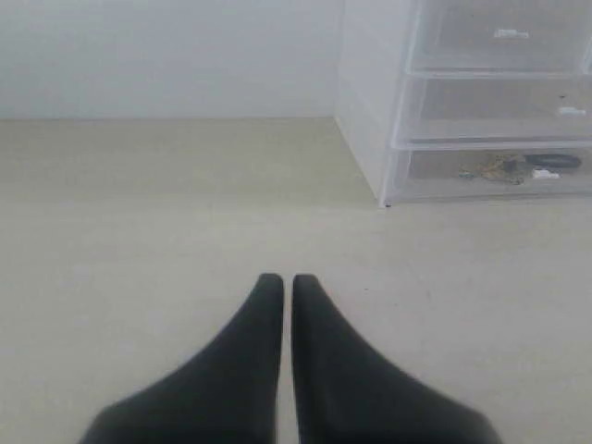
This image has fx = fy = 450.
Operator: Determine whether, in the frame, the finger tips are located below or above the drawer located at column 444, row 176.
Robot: Below
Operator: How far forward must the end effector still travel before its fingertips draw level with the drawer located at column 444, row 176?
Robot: 36.5 centimetres
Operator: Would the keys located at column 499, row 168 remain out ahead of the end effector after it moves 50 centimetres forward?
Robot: No
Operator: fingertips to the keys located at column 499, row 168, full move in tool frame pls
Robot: 21.7 centimetres right, 6.7 centimetres down, 36.8 centimetres forward
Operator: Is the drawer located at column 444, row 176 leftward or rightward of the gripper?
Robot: Right
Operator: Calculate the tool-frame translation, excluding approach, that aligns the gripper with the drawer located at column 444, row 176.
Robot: 15.9 centimetres right, 7.4 centimetres down
